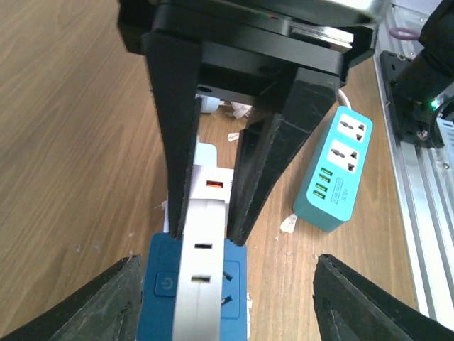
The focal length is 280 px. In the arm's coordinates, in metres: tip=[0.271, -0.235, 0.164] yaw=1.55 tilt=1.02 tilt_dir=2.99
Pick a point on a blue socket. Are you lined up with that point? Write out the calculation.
Blue socket: pixel (162, 283)
Spot straight below the gripper: (214, 288)
Offset right in the picture ≈ -0.022 m
Offset up in the picture ≈ 0.009 m
Picture right, in the arm's axes = (cos(yaw), sin(yaw)) = (cos(1.55), sin(1.55)) = (0.021, 1.000)
Picture up, in the arm's axes = (-sin(yaw), cos(yaw)) = (-1.000, 0.021)
Move = offset right * picture right + offset up * picture up = -0.022 * (0.021, 1.000) + 0.009 * (-1.000, 0.021) = (-0.009, -0.022) m
New position = tip + move = (0.271, -0.235) + (-0.009, -0.022) = (0.262, -0.257) m
Distance to move = sqrt((-0.009)^2 + (-0.022)^2) = 0.024 m
Lined up (within 0.02 m)? 0.024 >= 0.02, so no
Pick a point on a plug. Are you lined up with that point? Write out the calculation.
Plug: pixel (202, 249)
Spot straight below the gripper: (214, 288)
Offset right in the picture ≈ -0.005 m
Offset up in the picture ≈ 0.017 m
Picture right, in the arm's axes = (cos(yaw), sin(yaw)) = (cos(1.55), sin(1.55)) = (0.021, 1.000)
Picture up, in the arm's axes = (-sin(yaw), cos(yaw)) = (-1.000, 0.021)
Move = offset right * picture right + offset up * picture up = -0.005 * (0.021, 1.000) + 0.017 * (-1.000, 0.021) = (-0.017, -0.005) m
New position = tip + move = (0.271, -0.235) + (-0.017, -0.005) = (0.254, -0.240) m
Distance to move = sqrt((-0.017)^2 + (-0.005)^2) = 0.018 m
Lined up (within 0.02 m)? 0.018 < 0.02, so yes
